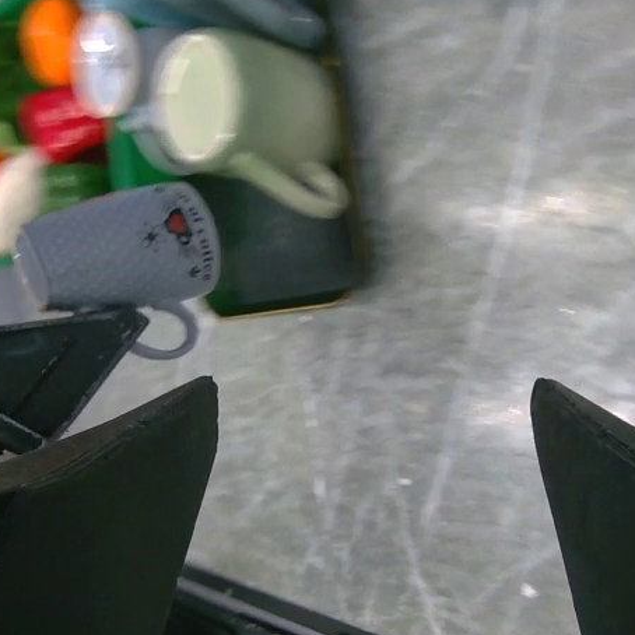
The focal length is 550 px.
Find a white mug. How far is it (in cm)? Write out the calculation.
Position in the image: (241, 105)
Opposite edges: (238, 177), (279, 46)
Size in pixels = sqrt((279 - 238)**2 + (177 - 46)**2) = 137 px
True size ~ 8.4 cm
Distance = focal length * true size / size in pixels = 550 * 8.4 / 137 = 33.7 cm
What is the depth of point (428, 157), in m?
0.34
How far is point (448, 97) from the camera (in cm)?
33.0
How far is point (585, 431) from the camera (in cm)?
10.8
